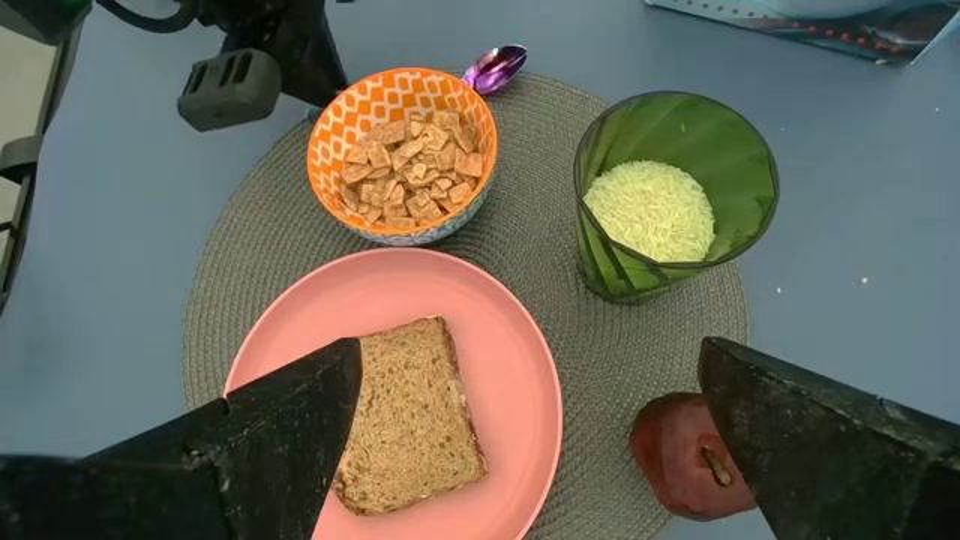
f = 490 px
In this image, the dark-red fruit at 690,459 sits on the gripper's right.
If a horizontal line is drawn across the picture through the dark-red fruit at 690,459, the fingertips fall above it.
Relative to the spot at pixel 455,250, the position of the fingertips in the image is lower.
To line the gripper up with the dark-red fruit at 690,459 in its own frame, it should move 0.083 m right and 0.098 m down.
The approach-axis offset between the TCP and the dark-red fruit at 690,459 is 0.077 m.
